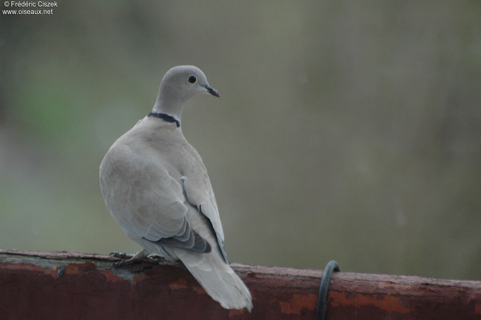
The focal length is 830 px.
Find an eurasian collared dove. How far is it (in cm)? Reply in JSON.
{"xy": [171, 192], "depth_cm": 82.7}
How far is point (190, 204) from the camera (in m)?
0.831
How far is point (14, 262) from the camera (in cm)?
74.6
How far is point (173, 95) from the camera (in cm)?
96.2
